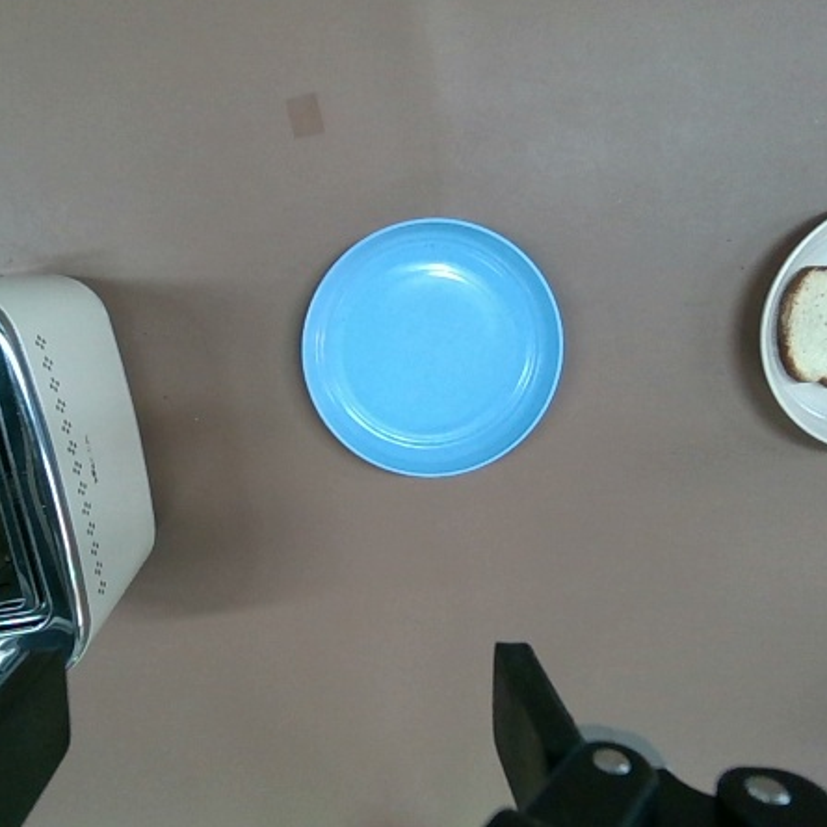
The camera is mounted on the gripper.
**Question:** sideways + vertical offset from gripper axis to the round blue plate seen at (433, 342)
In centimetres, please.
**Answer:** 9.0 cm right, 6.3 cm up

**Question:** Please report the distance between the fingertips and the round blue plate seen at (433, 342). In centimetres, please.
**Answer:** 42.2 cm

